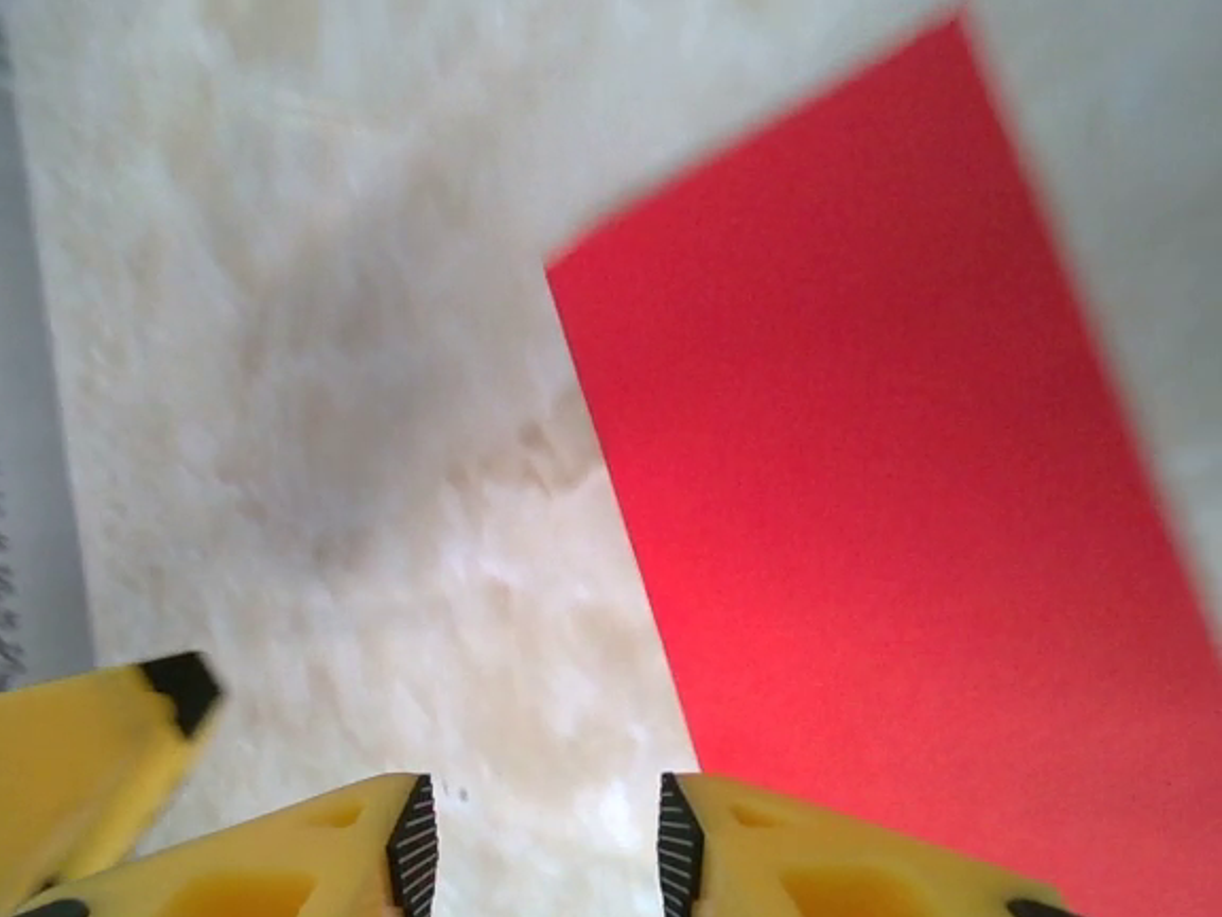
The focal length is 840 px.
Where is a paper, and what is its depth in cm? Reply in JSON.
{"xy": [883, 468], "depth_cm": 15.5}
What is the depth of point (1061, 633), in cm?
13.6
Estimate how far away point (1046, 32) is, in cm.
13.0
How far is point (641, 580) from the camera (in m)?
0.203
